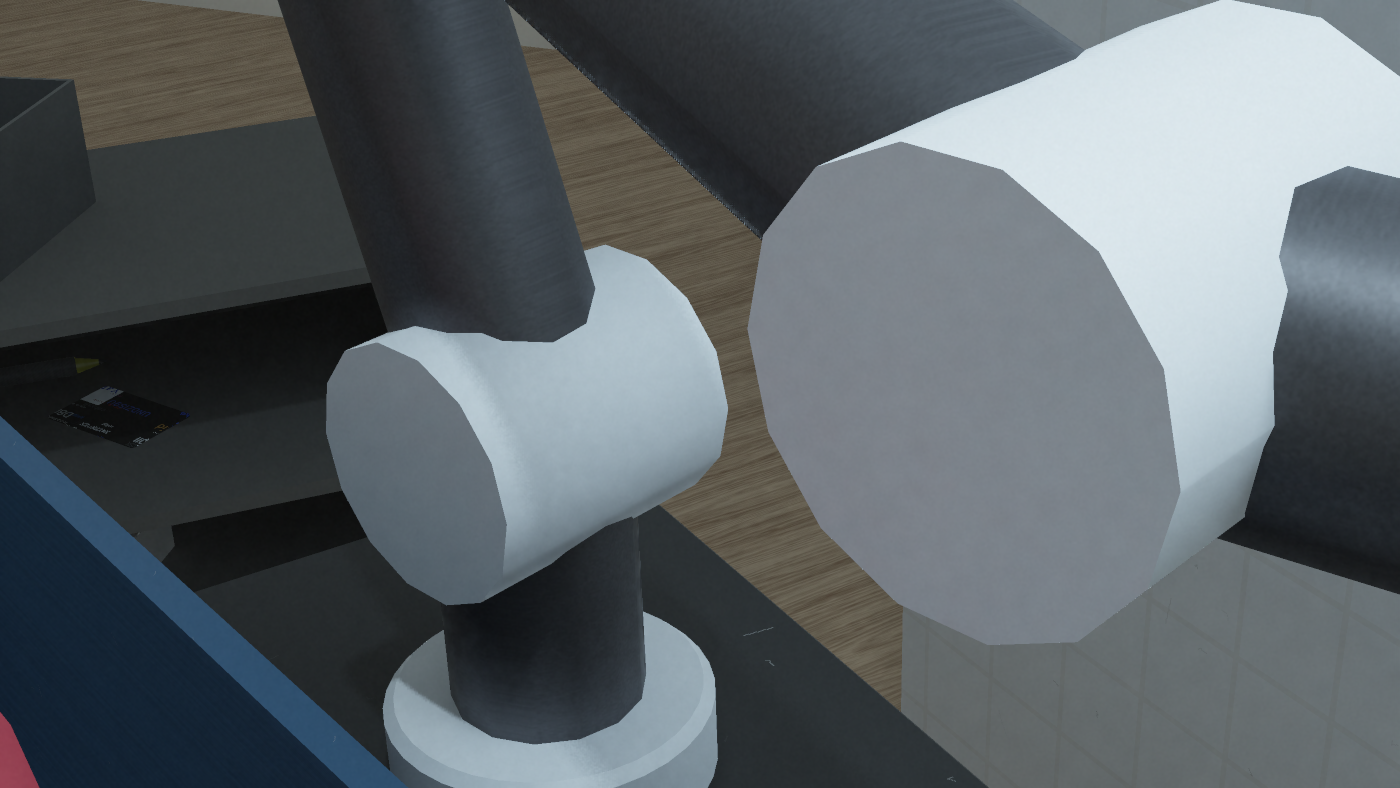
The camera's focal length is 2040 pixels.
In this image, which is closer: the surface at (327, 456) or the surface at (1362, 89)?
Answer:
The surface at (1362, 89)
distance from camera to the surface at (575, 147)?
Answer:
347.0cm
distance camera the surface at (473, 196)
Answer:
61.0cm
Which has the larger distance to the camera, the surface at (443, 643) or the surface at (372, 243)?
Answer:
The surface at (443, 643)
